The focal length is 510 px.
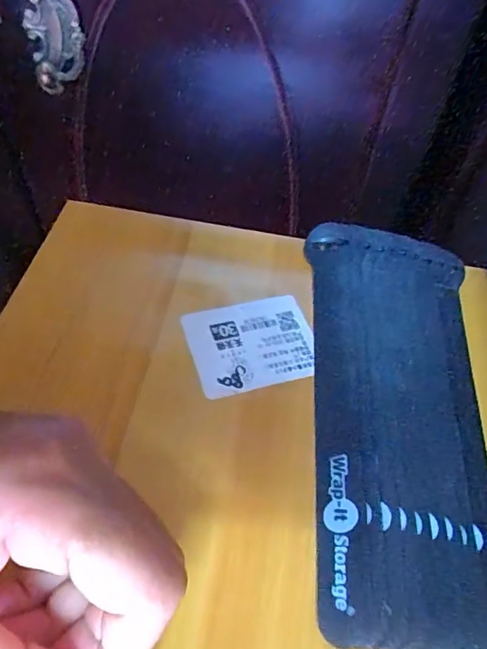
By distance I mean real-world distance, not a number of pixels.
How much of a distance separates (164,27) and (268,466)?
0.323 meters

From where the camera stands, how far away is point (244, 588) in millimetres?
176

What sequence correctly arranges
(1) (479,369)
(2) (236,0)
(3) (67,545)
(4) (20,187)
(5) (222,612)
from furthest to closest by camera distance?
1. (4) (20,187)
2. (2) (236,0)
3. (1) (479,369)
4. (5) (222,612)
5. (3) (67,545)

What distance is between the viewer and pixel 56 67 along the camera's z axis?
15.14 inches

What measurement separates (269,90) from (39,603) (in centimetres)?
37.0

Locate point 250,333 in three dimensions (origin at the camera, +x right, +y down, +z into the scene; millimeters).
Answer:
(4, 5, 251)

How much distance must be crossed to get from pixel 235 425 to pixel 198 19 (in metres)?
0.296

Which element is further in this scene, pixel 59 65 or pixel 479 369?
pixel 59 65

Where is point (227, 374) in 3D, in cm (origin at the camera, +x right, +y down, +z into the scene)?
(-0.7, 2.3, 23.4)

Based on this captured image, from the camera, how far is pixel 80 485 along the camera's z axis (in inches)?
5.02

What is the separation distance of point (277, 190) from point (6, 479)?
395mm

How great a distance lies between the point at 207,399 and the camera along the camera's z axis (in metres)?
0.223

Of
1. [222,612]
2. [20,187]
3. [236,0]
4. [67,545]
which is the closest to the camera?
[67,545]

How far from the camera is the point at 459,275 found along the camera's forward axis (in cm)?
28.3

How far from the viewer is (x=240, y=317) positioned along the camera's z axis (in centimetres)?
25.7

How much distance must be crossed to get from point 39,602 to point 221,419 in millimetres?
93

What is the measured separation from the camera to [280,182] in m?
0.464

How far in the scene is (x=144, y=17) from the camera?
368 millimetres

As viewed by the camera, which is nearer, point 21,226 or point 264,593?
point 264,593

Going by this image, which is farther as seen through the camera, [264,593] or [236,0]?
[236,0]

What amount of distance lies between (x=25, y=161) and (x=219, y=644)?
393mm

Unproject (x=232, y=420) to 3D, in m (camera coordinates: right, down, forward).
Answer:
(-0.005, 0.041, 0.216)

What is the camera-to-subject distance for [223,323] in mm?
254
